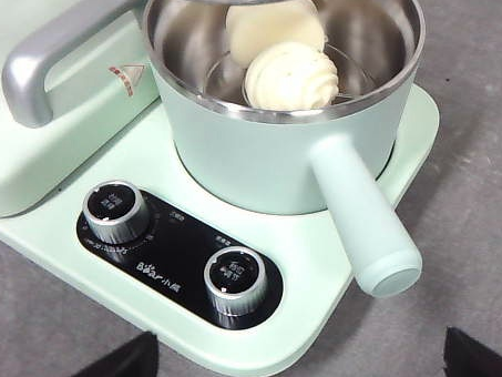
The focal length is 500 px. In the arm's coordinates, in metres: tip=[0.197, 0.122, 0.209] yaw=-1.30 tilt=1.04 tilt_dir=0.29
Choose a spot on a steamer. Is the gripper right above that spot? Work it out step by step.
Steamer: at (272, 151)
Spot straight below the gripper: below the picture
Offset right in the picture ≈ -0.018 m
Offset up in the picture ≈ 0.140 m
Picture right, in the arm's axes = (cos(yaw), sin(yaw)) = (cos(-1.30), sin(-1.30)) = (0.267, -0.964)
Picture up, in the arm's axes = (-sin(yaw), cos(yaw)) = (0.964, 0.267)
Move = offset right × picture right + offset up × picture up = -0.018 × (0.267, -0.964) + 0.140 × (0.964, 0.267) = (0.130, 0.055) m
Goal = tip + move = (0.197, 0.122) + (0.130, 0.055) = (0.327, 0.177) m
Distance to move = √(0.130² + 0.055²) = 0.141 m
Lined up (within 0.02 m)? 0.141 ≥ 0.02, so no
